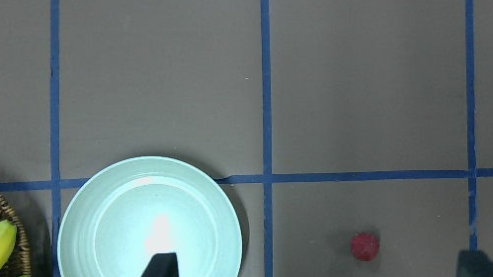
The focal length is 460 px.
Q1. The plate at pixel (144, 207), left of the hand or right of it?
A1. Left, I think.

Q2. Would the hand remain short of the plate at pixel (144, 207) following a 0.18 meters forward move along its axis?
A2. yes

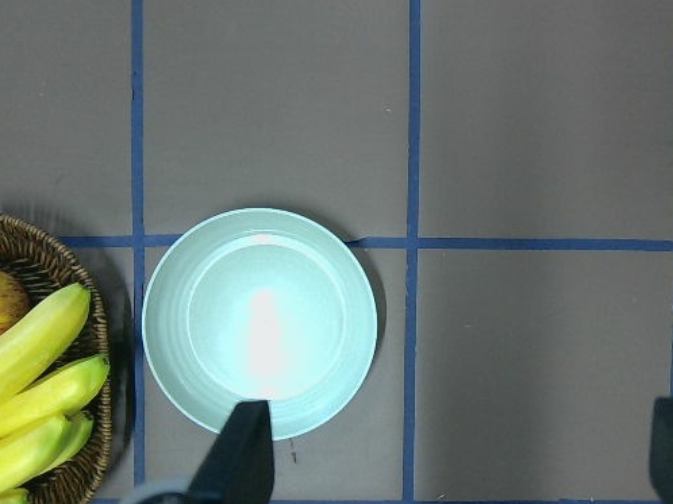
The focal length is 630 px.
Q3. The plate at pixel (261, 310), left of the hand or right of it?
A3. Left, I think.

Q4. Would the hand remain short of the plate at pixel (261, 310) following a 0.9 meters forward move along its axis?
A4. no

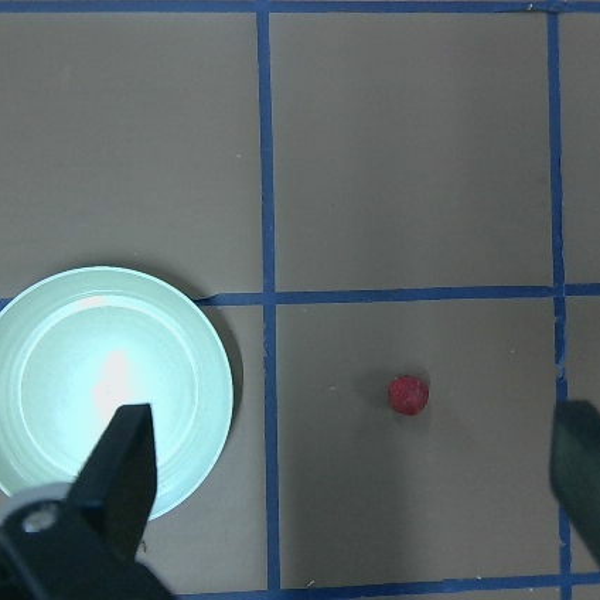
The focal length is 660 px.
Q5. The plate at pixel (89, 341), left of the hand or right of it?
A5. Left, I think.

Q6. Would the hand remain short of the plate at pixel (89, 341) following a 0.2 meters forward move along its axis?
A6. yes

